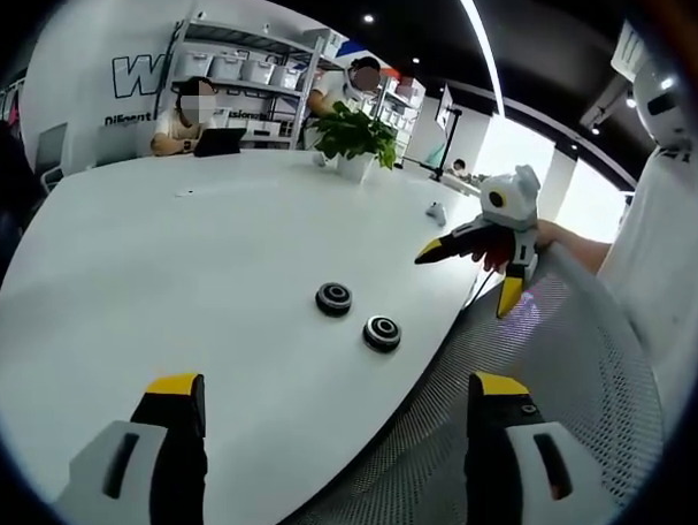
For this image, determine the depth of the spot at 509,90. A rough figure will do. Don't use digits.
Three hundred six centimetres.
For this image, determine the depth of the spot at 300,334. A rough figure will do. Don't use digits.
Twenty-four centimetres.
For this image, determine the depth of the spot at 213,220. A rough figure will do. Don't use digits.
Thirty-nine centimetres.
